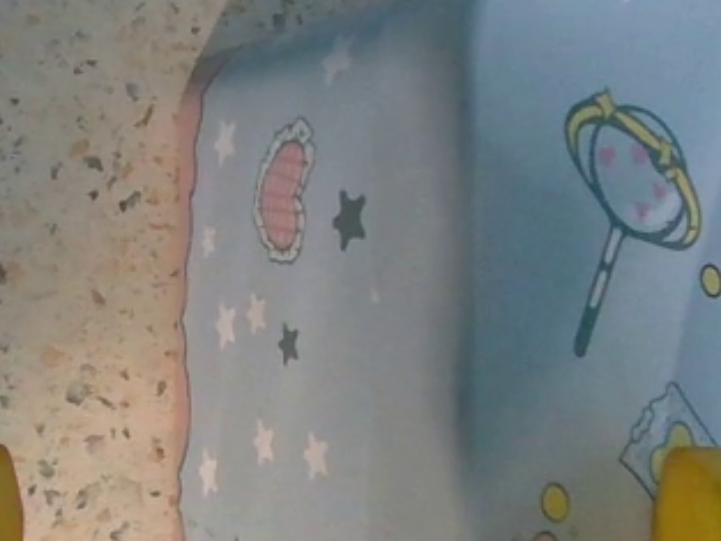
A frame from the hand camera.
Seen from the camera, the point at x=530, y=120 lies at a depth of 0.082 metres.
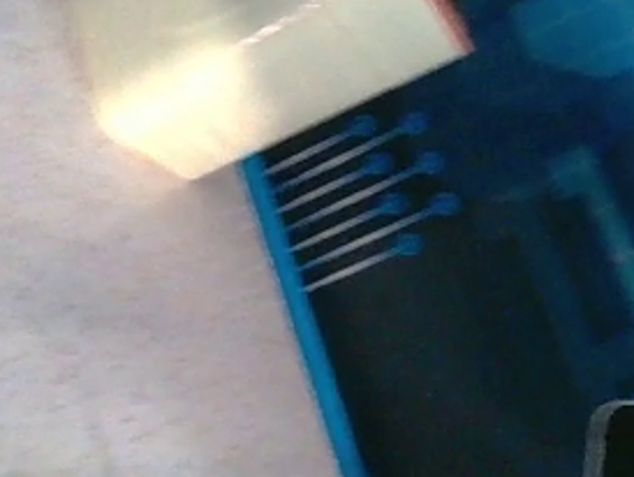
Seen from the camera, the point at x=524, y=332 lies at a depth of 0.675 metres.
